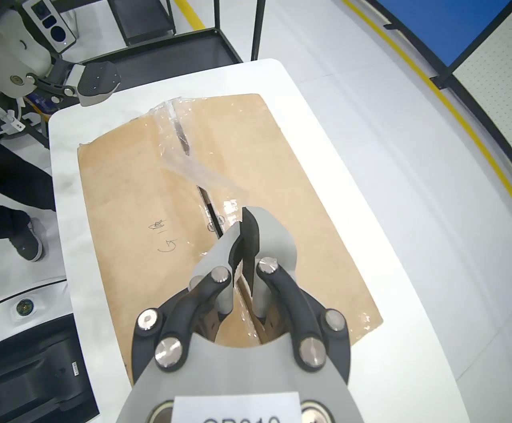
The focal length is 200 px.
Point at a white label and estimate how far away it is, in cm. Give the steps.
Position in the image: (262, 407)
Endpoints: (173, 407), (300, 407)
Span in the image = 300 - 173 = 127 px
Real span: about 3.5 cm
Depth = focal length * real span / span in the image = 200 * 3.5 / 127 = 5.5 cm
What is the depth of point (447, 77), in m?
1.44
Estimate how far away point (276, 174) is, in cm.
22.9
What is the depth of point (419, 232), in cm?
109.3
